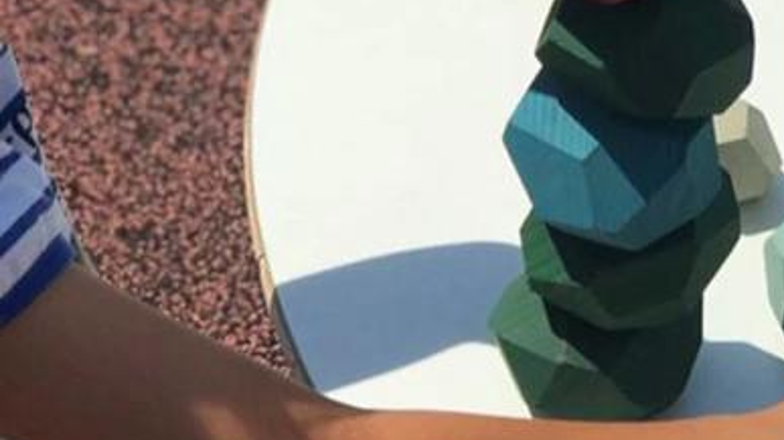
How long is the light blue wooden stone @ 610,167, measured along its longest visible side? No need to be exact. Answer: Estimated 7 centimetres.
